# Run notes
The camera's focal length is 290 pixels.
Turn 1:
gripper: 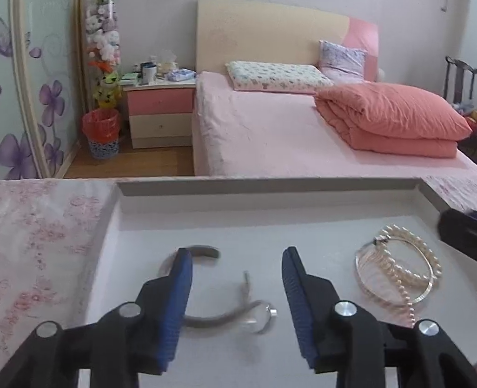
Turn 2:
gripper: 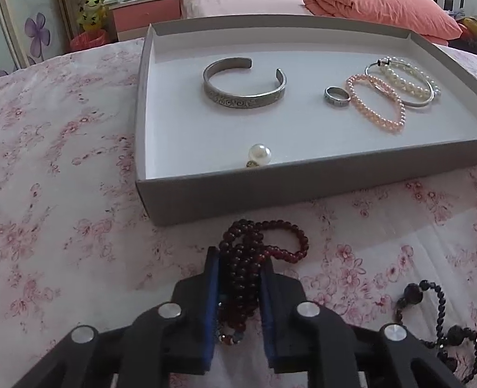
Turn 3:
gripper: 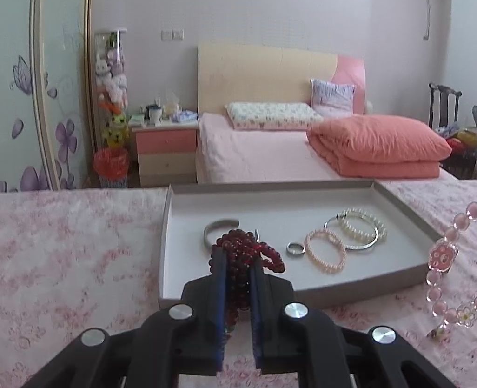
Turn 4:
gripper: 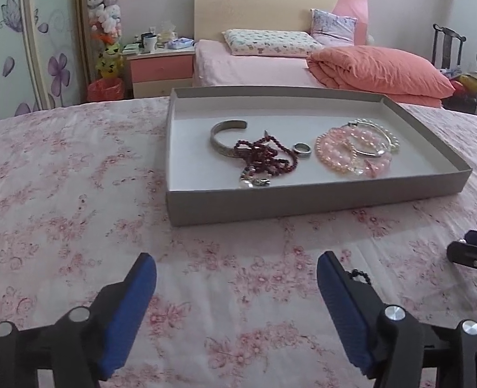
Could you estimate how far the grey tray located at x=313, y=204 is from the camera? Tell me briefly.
It's about 0.22 m away.

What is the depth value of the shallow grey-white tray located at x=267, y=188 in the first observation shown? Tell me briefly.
Approximately 0.26 m.

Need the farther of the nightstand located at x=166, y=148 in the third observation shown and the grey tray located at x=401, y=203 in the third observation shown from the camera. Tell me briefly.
The nightstand is the more distant one.

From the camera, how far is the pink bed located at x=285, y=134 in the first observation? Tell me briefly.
1.17 m.

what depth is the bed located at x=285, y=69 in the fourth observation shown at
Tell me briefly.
Close to 1.51 m.

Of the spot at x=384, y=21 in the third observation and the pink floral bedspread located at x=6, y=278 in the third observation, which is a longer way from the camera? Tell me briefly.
Farther: the spot at x=384, y=21 in the third observation

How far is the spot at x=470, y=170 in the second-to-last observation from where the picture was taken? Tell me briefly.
I'd estimate 1.87 m.

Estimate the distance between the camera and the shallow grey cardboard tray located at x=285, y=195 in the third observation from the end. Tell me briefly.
Its depth is about 0.14 m.

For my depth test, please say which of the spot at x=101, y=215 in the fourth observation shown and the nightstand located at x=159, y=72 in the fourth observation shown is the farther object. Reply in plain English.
Farther: the nightstand located at x=159, y=72 in the fourth observation shown

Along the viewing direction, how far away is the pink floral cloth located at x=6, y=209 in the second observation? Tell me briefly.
Its depth is about 0.14 m.

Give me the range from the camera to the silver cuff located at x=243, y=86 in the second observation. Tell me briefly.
Roughly 0.22 m from the viewpoint.

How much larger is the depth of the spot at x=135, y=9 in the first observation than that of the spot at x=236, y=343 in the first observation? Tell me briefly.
Approximately 1.46 m.

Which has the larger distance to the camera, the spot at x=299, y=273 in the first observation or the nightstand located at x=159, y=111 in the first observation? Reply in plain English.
The nightstand located at x=159, y=111 in the first observation, I'd say.

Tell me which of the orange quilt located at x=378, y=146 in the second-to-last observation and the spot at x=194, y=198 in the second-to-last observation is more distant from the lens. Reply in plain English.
The orange quilt located at x=378, y=146 in the second-to-last observation, I'd say.

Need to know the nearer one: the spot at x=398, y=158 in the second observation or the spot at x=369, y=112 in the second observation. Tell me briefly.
That's the spot at x=398, y=158 in the second observation.

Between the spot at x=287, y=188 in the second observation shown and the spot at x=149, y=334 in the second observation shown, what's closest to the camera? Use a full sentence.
The closer one is the spot at x=149, y=334 in the second observation shown.

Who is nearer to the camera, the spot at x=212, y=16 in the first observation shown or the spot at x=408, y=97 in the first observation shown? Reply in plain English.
Looks like the spot at x=408, y=97 in the first observation shown.

